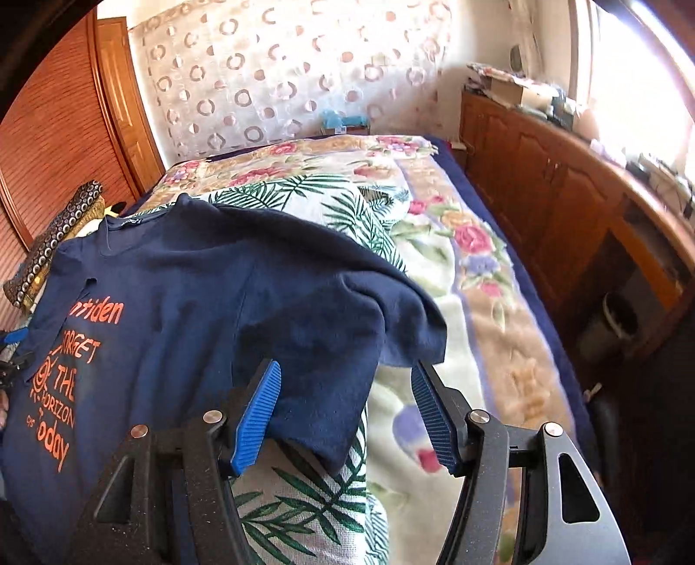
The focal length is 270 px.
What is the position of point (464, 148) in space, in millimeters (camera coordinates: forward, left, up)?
(1549, -844, 1042)

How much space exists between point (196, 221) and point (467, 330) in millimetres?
421

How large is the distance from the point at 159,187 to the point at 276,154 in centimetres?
62.4

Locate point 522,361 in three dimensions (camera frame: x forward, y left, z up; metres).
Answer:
(0.367, -0.296, -0.109)

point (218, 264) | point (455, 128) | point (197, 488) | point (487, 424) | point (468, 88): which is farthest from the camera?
point (455, 128)

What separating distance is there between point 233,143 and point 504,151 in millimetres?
1885

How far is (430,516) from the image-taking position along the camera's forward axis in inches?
9.74

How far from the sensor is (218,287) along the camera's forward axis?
171mm

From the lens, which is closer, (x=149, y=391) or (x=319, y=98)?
(x=149, y=391)

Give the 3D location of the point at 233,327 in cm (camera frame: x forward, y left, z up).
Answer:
(15.1, 6.8, -1.9)

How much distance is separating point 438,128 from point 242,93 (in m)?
1.449

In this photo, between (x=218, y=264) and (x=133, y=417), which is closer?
(x=133, y=417)

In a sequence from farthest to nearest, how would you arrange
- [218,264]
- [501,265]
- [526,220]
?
1. [526,220]
2. [501,265]
3. [218,264]

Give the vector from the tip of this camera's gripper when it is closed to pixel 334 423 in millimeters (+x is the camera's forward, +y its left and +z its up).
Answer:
(-19, 6, -20)

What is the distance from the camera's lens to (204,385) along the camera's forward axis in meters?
0.125

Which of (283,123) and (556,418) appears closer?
(556,418)

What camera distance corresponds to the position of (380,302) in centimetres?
15.0

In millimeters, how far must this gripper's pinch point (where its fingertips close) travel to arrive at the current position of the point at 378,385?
258

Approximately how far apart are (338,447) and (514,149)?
148.3 cm

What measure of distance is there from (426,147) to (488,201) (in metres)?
0.640

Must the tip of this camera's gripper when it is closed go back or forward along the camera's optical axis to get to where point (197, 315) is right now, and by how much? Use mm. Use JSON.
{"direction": "forward", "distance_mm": 29}

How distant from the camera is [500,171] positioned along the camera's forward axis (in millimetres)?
1199

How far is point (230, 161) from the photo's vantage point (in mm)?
1121

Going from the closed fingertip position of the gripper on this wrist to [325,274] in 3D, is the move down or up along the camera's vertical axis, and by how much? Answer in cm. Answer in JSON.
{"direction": "up", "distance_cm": 5.0}

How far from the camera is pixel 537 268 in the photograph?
1005mm

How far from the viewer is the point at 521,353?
378 mm

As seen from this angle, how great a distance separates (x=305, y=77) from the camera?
1378 millimetres
